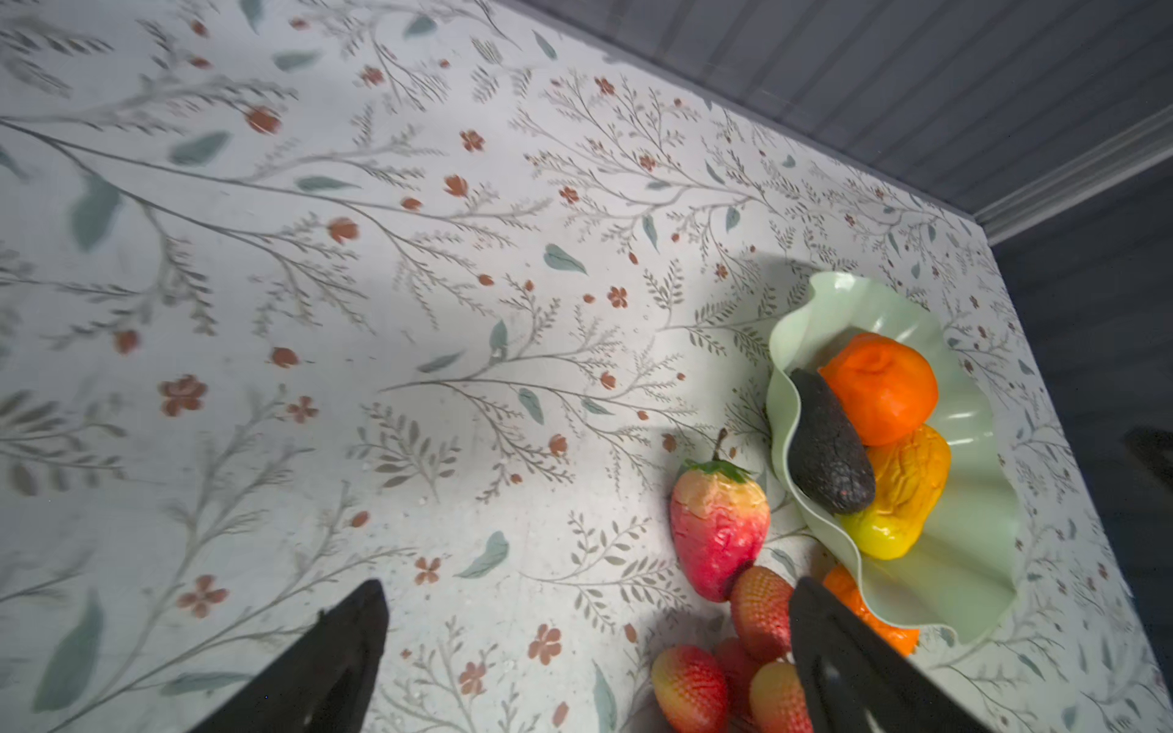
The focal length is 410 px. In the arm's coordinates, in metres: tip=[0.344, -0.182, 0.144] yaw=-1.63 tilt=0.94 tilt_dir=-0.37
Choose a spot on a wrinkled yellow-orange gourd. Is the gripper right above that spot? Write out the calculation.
Wrinkled yellow-orange gourd: pixel (910, 464)
Where the gripper would land: (482, 580)
Offset right in the image: about 0.285 m
Offset up in the image: about 0.064 m
Image right, in the arm's axes = (cos(yaw), sin(yaw)) = (cos(-1.63), sin(-1.63)) = (-0.059, -0.998)
Image up, in the arm's axes = (-sin(yaw), cos(yaw)) = (0.998, -0.059)
Move = offset right * image right + offset up * image up = 0.285 * (-0.059, -0.998) + 0.064 * (0.998, -0.059) = (0.047, -0.288) m
Goal = tip + move = (0.344, -0.182) + (0.047, -0.288) = (0.391, -0.470) m
Length of the move = sqrt(0.047^2 + (-0.288)^2) = 0.292 m
Lined up (within 0.02 m)? 0.292 >= 0.02, so no
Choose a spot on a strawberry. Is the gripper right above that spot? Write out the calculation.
Strawberry: pixel (686, 673)
Where the gripper would land: (482, 580)
Offset right in the image: about 0.095 m
Offset up in the image: about -0.039 m
Image right, in the arm's axes = (cos(yaw), sin(yaw)) = (cos(-1.63), sin(-1.63)) = (-0.059, -0.998)
Image up, in the arm's axes = (-sin(yaw), cos(yaw)) = (0.998, -0.059)
Move = offset right * image right + offset up * image up = 0.095 * (-0.059, -0.998) + (-0.039) * (0.998, -0.059) = (-0.045, -0.093) m
Goal = tip + move = (0.344, -0.182) + (-0.045, -0.093) = (0.299, -0.275) m
Length of the move = sqrt((-0.045)^2 + (-0.093)^2) = 0.103 m
Lined up (within 0.02 m)? 0.103 >= 0.02, so no
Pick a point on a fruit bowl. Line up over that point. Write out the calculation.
Fruit bowl: pixel (950, 584)
Where the gripper would land: (482, 580)
Offset right in the image: about 0.280 m
Offset up in the image: about -0.007 m
Image right, in the arm's axes = (cos(yaw), sin(yaw)) = (cos(-1.63), sin(-1.63)) = (-0.059, -0.998)
Image up, in the arm's axes = (-sin(yaw), cos(yaw)) = (0.998, -0.059)
Move = offset right * image right + offset up * image up = 0.280 * (-0.059, -0.998) + (-0.007) * (0.998, -0.059) = (-0.024, -0.279) m
Goal = tip + move = (0.344, -0.182) + (-0.024, -0.279) = (0.320, -0.461) m
Length of the move = sqrt((-0.024)^2 + (-0.279)^2) = 0.280 m
Lined up before the move (within 0.02 m)? 0.280 >= 0.02, so no
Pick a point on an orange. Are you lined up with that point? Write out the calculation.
Orange: pixel (881, 380)
Where the gripper would land: (482, 580)
Offset right in the image: about 0.252 m
Offset up in the image: about 0.113 m
Image right, in the arm's axes = (cos(yaw), sin(yaw)) = (cos(-1.63), sin(-1.63)) = (-0.059, -0.998)
Image up, in the arm's axes = (-sin(yaw), cos(yaw)) = (0.998, -0.059)
Move = offset right * image right + offset up * image up = 0.252 * (-0.059, -0.998) + 0.113 * (0.998, -0.059) = (0.098, -0.258) m
Goal = tip + move = (0.344, -0.182) + (0.098, -0.258) = (0.442, -0.440) m
Length of the move = sqrt(0.098^2 + (-0.258)^2) = 0.276 m
Lined up (within 0.02 m)? 0.276 >= 0.02, so no
